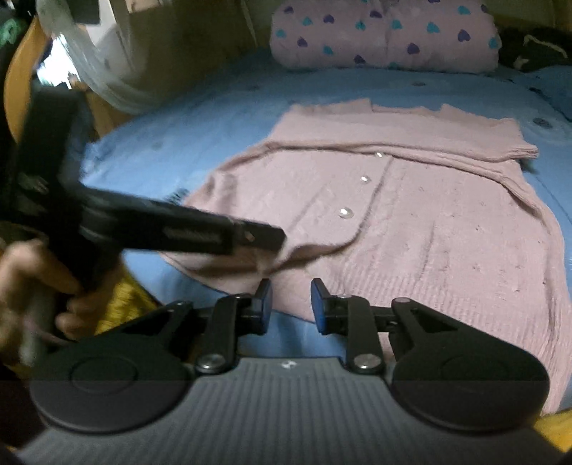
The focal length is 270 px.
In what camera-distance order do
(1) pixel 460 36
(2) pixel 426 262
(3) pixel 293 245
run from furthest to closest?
(1) pixel 460 36, (3) pixel 293 245, (2) pixel 426 262

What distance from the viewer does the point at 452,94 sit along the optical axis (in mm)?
505

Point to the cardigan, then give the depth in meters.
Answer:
[429,222], 0.226 meters

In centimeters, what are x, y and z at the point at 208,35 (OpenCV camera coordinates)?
(-46.0, -105.4, 116.5)

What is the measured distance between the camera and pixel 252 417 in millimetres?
40

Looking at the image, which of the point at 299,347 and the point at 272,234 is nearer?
the point at 299,347

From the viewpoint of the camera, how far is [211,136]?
591 mm

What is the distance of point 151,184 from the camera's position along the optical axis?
0.47 metres

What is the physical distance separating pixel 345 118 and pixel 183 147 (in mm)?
387

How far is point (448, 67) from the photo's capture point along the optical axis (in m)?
0.64

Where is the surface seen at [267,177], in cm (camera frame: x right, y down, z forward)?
(-3.2, -6.1, 34.9)

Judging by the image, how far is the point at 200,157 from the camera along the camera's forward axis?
1.661 feet

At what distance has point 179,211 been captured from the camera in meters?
0.12

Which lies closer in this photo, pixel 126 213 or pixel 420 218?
pixel 126 213

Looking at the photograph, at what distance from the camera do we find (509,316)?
12.4cm

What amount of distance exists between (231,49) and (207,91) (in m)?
0.52

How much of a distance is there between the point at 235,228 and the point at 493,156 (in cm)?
33.1

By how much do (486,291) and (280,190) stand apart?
247mm
